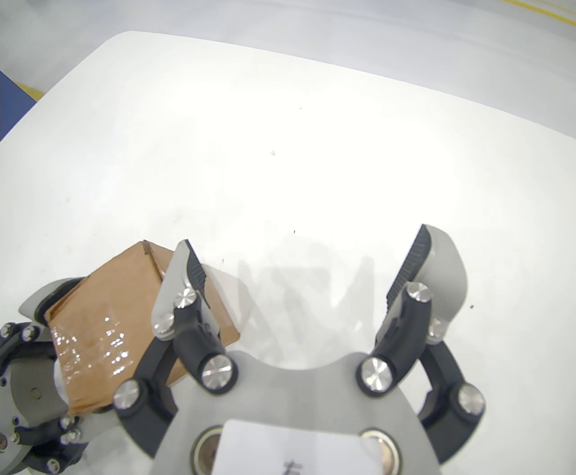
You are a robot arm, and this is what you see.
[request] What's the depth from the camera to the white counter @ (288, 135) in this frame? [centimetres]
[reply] approximately 27.7 centimetres
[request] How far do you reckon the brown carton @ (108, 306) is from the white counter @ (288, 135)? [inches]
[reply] approximately 9.8 inches
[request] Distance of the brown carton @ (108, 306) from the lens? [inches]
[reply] approximately 5.0 inches
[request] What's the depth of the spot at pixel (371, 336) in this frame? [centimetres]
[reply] approximately 18.2 centimetres
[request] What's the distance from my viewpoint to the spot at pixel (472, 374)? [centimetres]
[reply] approximately 16.5 centimetres
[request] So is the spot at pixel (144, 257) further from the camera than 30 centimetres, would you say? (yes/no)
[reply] no
